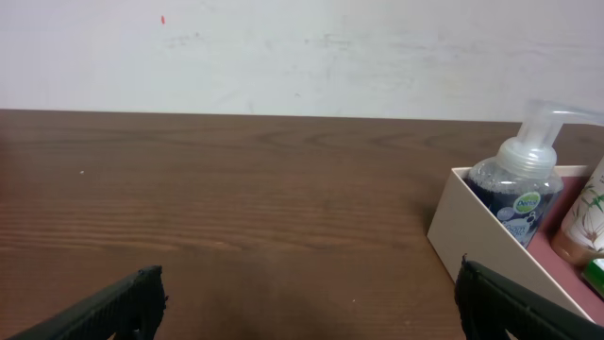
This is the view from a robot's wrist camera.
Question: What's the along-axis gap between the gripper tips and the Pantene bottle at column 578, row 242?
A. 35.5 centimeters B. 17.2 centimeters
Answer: B. 17.2 centimeters

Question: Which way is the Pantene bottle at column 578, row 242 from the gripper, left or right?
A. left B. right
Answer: B. right

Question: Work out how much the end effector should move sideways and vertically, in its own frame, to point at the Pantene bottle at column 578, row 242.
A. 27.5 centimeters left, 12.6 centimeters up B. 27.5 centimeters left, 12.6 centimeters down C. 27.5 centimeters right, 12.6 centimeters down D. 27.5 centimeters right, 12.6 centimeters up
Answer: C. 27.5 centimeters right, 12.6 centimeters down

